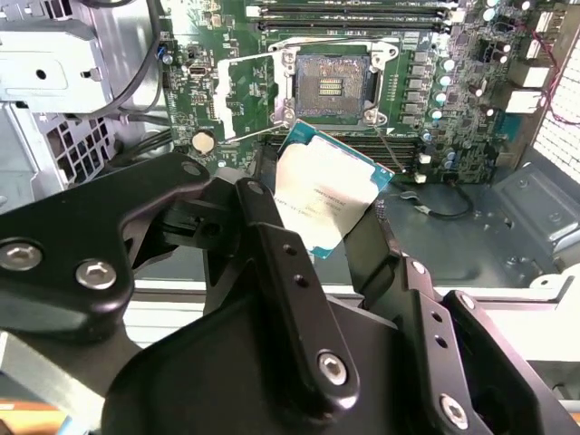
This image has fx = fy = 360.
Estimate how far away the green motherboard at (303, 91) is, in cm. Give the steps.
True size ≈ 30.1 cm
Endpoints: (164, 91), (540, 91)
Size in pixels = 540 − 164 = 376 px
Depth = focal length × true size / size in pixels = 360 × 30.1 / 376 = 28.8 cm
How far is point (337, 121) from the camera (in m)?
0.317
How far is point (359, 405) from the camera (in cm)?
6.6
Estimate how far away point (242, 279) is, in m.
0.090
